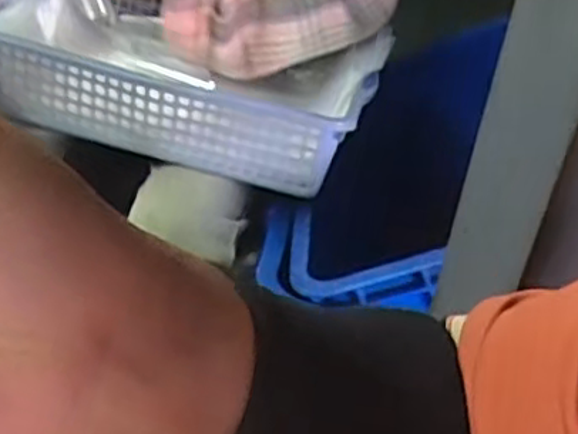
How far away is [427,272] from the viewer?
66.7 centimetres

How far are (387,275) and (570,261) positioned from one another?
276 millimetres

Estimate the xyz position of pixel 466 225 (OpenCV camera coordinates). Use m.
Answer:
(0.095, 0.005, 0.456)

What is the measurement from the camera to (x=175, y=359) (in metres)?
0.190

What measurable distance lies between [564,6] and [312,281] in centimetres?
36.3

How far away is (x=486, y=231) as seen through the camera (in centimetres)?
45.6

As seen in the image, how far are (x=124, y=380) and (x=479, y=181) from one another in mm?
297

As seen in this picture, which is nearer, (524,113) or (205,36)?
(524,113)

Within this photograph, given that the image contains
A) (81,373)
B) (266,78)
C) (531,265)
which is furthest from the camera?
(266,78)

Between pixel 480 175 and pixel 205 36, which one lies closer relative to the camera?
pixel 480 175

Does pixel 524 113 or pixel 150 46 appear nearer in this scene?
pixel 524 113

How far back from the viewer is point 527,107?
16.45 inches

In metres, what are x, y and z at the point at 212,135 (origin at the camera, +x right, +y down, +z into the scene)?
(-0.069, -0.073, 0.760)

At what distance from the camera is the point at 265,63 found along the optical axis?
0.831 metres

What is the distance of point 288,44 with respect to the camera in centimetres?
82.7

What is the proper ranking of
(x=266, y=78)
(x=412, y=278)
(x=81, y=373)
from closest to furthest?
(x=81, y=373)
(x=412, y=278)
(x=266, y=78)

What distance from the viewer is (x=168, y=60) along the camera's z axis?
86.1 cm

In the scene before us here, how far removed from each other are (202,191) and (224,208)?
26mm

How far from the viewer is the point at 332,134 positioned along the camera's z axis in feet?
2.408

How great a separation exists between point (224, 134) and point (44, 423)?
0.601m

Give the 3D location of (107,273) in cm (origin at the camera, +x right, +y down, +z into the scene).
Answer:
(-3.8, 1.2, 17.2)

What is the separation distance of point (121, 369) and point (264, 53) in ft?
2.215

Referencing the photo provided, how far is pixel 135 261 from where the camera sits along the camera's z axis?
0.181 metres
